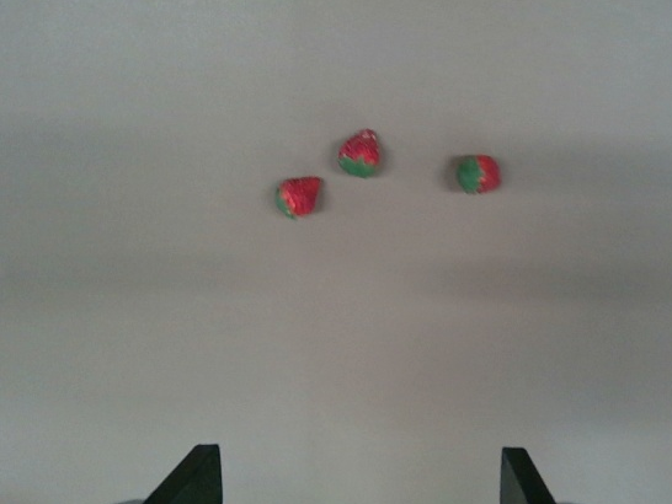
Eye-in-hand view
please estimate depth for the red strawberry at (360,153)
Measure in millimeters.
358

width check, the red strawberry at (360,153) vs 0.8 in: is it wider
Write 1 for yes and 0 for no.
1

